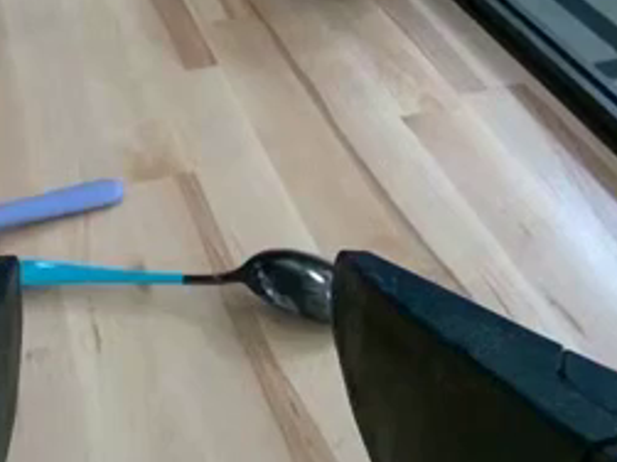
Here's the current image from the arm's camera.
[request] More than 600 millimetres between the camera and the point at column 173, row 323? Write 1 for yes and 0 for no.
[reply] 0
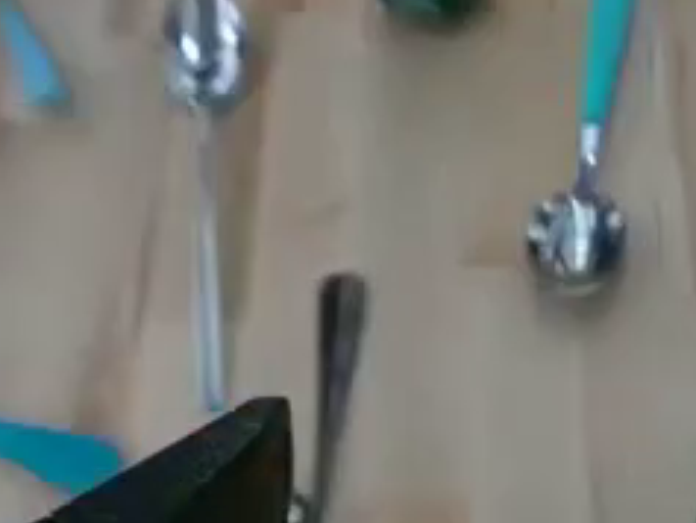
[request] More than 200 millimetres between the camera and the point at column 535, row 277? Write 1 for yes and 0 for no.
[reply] 1
